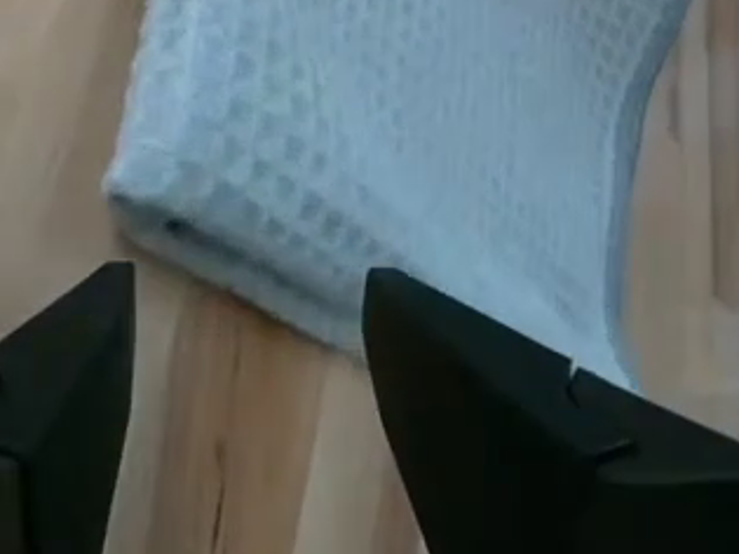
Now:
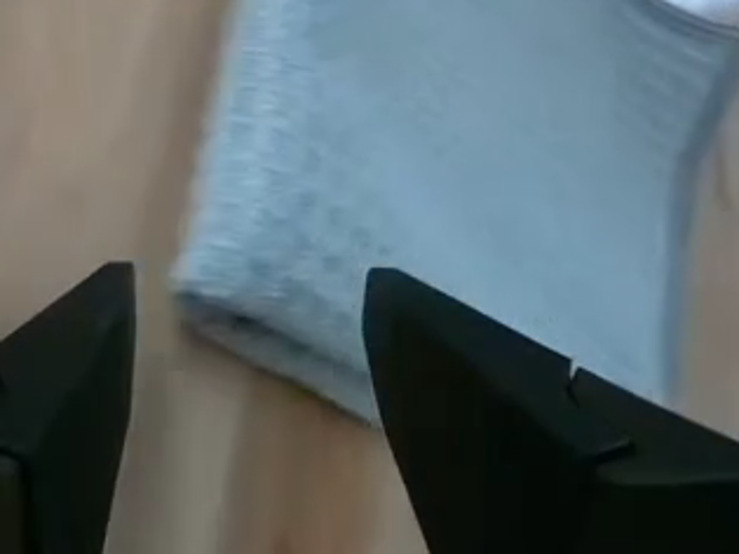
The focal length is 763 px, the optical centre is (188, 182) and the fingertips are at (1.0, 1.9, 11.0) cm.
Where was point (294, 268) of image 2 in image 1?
[226, 172]
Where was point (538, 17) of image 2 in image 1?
out of view
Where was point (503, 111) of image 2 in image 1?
[449, 39]
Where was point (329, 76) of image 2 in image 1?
out of view
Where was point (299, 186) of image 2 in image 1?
[231, 92]
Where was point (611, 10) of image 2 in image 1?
out of view
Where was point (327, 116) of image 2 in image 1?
[263, 24]
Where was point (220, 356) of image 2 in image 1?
[156, 265]
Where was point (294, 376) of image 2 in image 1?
[230, 286]
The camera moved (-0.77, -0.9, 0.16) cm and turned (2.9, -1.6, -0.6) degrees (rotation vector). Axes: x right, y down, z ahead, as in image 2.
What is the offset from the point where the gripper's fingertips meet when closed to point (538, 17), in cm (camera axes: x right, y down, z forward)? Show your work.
Match in image 1: out of view, so can't triangulate
Depth by eye ≈ 23.2 cm
Right of the camera = (x − centre x) × depth / focal length = (538 − 188) × 23.2 / 763 = 10.6 cm
Down from the camera = (y − centre y) × depth / focal length = (17 − 182) × 23.2 / 763 = -5.0 cm
Offset = (right, down, depth) − fingertips = (10.6, -5.0, 23.2) − (1.0, 1.9, 11.0) = (9.6, -6.9, 12.2) cm
Between the fingers? no
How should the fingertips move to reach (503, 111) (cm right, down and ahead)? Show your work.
Match in image 1: (449, 39)
Lens distortion: small
With the camera's turn undone = (449, 39) rotated by (-2.9, 1.6, 0.6) degrees = (472, 80)
Shift in x = 472 − 503 = -31 px
Pixels from centre = 472 − 188 = 284 px
Depth = (focal length × move right − pixels from centre × move ahead) / shift = (763 × (-0.77) − 284 × 0.16) / (-31) = (-587.51 − 45.44) / (-31) = -632.95 / (-31) = 20.4 cm
Right of the camera = (x − centre x) × depth / focal length = (503 − 188) × 20.4 / 763 = 8.4 cm
Down from the camera = (y − centre y) × depth / focal length = (111 − 182) × 20.4 / 763 = -1.9 cm
Offset = (right, down, depth) − fingertips = (8.4, -1.9, 20.4) − (1.0, 1.9, 11.0) = (7.4, -3.8, 9.4) cm
Between the fingers? no
